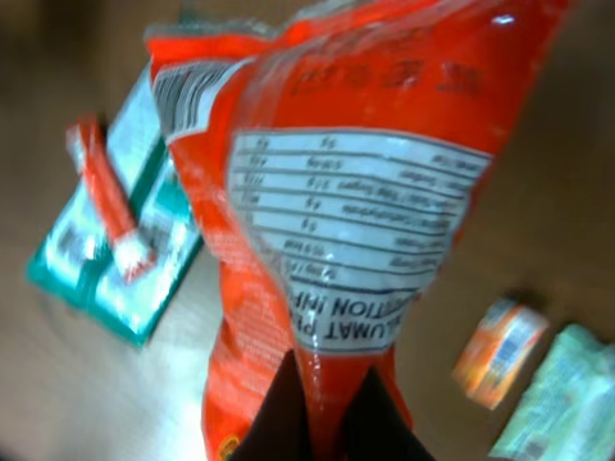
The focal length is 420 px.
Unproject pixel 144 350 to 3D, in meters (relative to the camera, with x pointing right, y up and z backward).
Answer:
(-0.157, -0.115, -0.403)

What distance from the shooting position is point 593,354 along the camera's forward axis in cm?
34.1

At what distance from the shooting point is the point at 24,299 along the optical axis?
0.419 meters

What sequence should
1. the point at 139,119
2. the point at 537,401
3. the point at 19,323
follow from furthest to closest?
the point at 19,323, the point at 139,119, the point at 537,401

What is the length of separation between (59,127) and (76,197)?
0.248 feet

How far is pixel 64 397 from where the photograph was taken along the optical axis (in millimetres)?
412

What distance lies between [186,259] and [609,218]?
0.380 metres

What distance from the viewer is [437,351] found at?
1.218 feet

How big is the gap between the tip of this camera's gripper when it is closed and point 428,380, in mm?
314

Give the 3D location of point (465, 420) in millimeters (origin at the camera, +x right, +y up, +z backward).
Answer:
(142, -170, -367)

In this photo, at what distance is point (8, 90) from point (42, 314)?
0.229m

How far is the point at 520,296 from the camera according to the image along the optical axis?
363mm

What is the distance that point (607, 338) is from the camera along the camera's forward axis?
0.354 metres

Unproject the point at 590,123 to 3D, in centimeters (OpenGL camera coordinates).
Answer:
(25.0, 9.5, -35.7)

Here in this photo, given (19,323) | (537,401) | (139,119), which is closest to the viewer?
(537,401)

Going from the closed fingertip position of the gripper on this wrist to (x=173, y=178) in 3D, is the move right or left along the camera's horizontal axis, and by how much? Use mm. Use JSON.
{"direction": "left", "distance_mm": 124}

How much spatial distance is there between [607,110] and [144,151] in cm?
42.0

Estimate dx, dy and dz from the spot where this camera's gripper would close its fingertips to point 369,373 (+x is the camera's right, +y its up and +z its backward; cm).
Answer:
(0.9, 0.8, 1.9)

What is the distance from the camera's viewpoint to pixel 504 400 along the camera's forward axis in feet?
1.190

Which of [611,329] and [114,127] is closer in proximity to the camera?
[611,329]

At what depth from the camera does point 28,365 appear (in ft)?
1.370

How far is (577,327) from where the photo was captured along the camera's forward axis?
1.171 ft

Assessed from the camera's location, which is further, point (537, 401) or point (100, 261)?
point (100, 261)

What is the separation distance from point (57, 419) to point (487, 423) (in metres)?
0.410

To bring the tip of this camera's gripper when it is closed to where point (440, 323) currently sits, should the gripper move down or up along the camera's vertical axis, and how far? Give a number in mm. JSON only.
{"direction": "down", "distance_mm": 49}

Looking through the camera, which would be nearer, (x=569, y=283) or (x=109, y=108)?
(x=569, y=283)

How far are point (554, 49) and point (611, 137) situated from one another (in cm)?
9.3
